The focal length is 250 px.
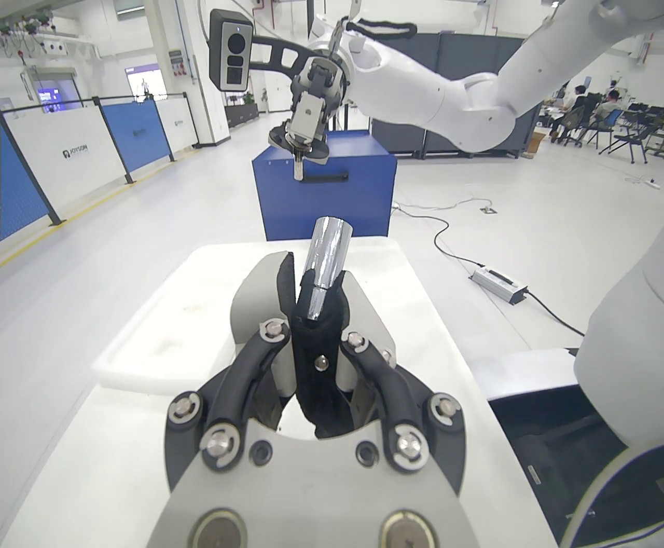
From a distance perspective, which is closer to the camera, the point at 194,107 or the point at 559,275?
the point at 559,275

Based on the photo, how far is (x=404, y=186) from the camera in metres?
2.999

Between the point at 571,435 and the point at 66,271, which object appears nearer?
the point at 571,435

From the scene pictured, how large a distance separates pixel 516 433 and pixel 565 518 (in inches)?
7.36

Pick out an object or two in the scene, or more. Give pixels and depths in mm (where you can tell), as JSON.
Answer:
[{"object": "lock", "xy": [328, 250], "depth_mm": 128}, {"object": "key", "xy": [297, 168]}, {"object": "white barrier panel", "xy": [78, 152], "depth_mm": 2848}]

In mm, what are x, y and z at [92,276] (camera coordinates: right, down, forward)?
(-1628, -14, 1717)

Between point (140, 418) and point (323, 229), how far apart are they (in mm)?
394

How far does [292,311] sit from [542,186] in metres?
3.977

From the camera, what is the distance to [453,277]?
154.7cm

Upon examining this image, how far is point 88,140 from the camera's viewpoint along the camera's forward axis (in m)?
2.989

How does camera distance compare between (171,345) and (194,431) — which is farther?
(171,345)

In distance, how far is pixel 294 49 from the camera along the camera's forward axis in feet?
0.879

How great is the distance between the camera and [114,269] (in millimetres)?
1779

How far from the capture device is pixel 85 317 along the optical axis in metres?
1.388

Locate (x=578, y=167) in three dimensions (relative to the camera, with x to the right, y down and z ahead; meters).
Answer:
(3.923, -1.677, 3.423)

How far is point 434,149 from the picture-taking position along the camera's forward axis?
3.833 metres

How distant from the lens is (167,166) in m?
4.553

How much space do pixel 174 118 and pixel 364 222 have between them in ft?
19.195
